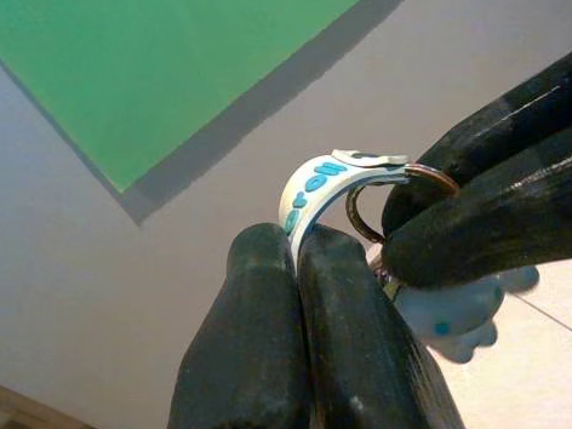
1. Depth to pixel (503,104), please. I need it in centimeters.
12.1 cm.
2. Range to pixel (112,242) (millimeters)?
571 mm.
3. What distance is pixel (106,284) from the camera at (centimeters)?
59.4 cm.
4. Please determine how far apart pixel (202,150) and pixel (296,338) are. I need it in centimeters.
53.8 cm.
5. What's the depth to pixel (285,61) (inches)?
23.1 in.
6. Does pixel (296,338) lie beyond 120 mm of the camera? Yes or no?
No.
